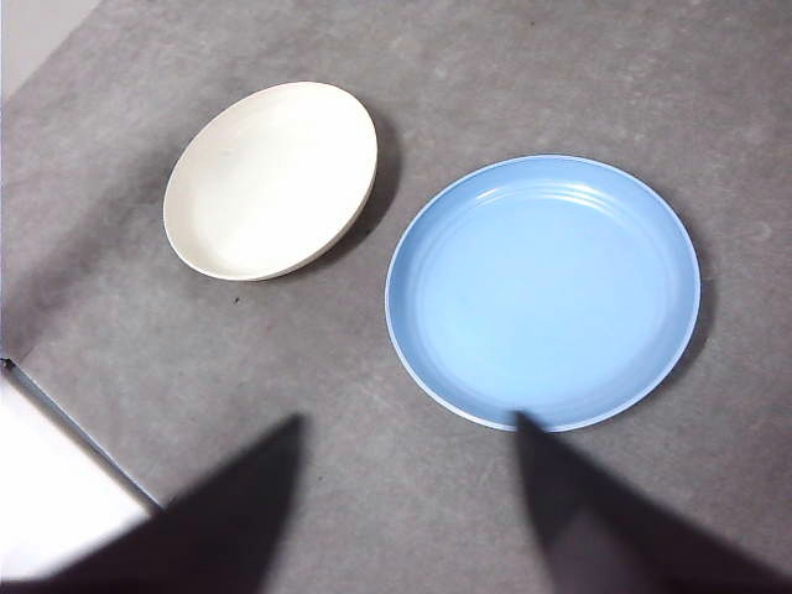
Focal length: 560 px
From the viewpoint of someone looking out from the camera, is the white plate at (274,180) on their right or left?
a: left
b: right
a
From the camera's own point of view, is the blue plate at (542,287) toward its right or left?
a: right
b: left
a
